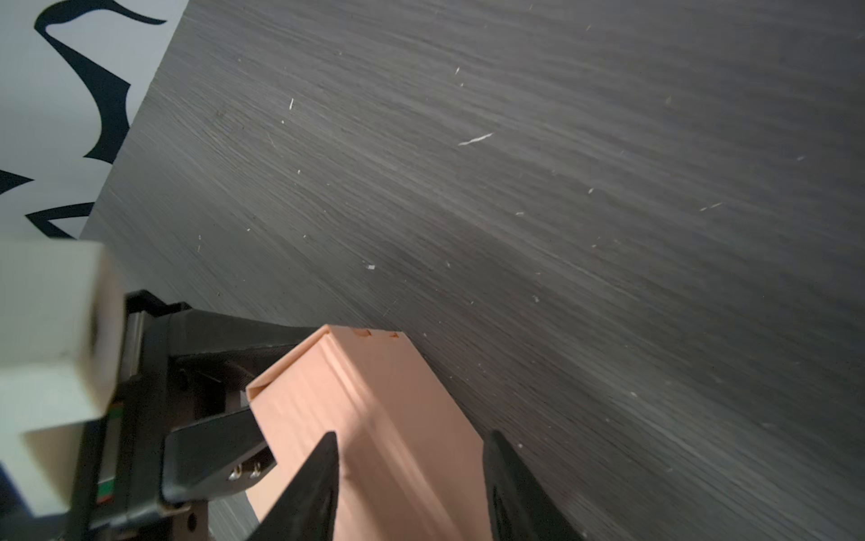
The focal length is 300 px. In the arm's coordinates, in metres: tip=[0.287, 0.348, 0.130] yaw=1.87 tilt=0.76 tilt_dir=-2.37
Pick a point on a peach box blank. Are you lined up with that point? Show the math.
Peach box blank: at (356, 384)
Where the gripper would land, going straight down: (416, 440)
Offset right in the image ≈ -0.021 m
Offset up in the image ≈ 0.017 m
Image right, in the arm's axes = (cos(yaw), sin(yaw)) = (cos(1.87), sin(1.87)) = (-0.295, 0.956)
Image up, in the arm's axes = (-sin(yaw), cos(yaw)) = (-0.956, -0.295)
Move = offset right * image right + offset up * image up = -0.021 * (-0.295, 0.956) + 0.017 * (-0.956, -0.295) = (-0.010, -0.025) m
Target = tip + move = (0.287, 0.348) + (-0.010, -0.025) = (0.277, 0.323) m
Distance to move = sqrt((-0.010)^2 + (-0.025)^2) = 0.027 m
Lined up (within 0.02 m)? 0.027 >= 0.02, so no
